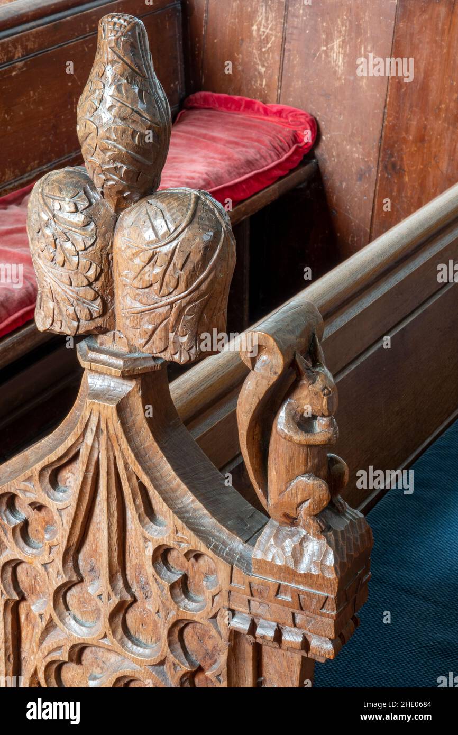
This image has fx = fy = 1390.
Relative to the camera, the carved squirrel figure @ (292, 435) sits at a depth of 1.077 m.
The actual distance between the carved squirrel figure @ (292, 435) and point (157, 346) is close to 0.130 m.
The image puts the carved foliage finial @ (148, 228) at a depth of 1.078 m.
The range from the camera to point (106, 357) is 1.142 m.
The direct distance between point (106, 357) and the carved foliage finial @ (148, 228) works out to 0.125 m.
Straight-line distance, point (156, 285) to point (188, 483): 0.178 m.
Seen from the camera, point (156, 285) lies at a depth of 1.082 m.
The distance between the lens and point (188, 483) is 1.157 m.
